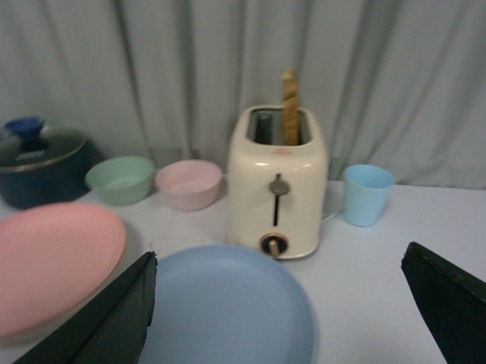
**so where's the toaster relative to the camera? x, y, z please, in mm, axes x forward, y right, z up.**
345, 39, 6

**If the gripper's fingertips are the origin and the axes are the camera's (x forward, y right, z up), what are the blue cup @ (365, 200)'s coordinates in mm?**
359, 178, 0

